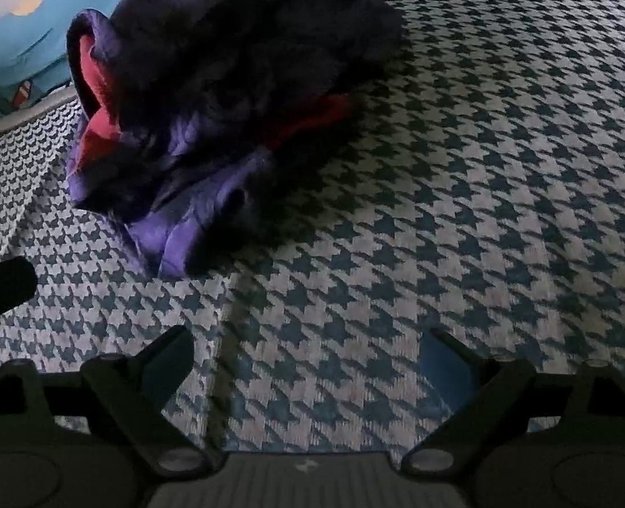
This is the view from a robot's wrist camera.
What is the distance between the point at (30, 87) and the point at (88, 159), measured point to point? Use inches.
19.9 inches
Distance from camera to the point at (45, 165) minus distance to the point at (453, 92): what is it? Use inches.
5.7 inches
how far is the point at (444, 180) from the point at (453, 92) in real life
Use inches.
3.6 inches
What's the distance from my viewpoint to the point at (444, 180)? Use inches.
10.3 inches
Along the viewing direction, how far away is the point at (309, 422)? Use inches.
7.7 inches
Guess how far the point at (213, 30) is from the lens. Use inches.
9.6 inches
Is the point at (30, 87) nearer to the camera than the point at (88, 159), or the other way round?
the point at (88, 159)
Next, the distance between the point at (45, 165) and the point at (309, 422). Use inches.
17.8 inches
